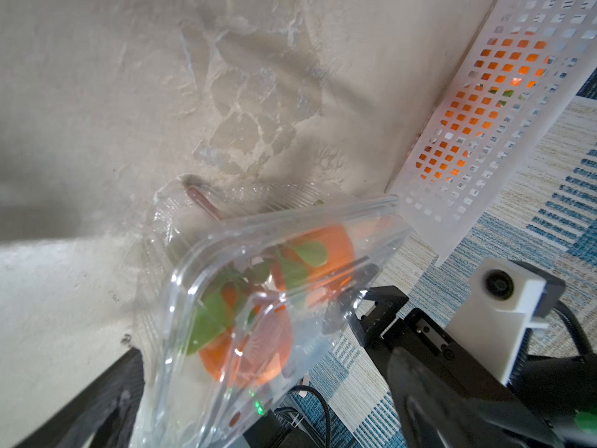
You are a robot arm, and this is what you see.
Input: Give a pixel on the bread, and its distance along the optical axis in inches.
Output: I don't see any bread in this image.
